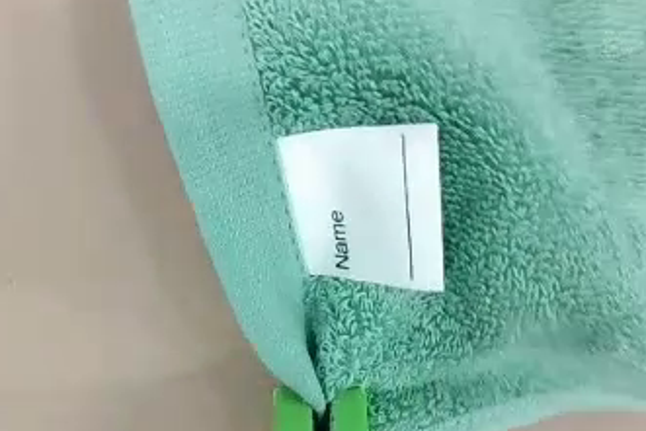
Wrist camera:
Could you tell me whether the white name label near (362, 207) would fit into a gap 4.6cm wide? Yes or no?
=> Yes
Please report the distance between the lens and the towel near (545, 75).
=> Approx. 13.8cm
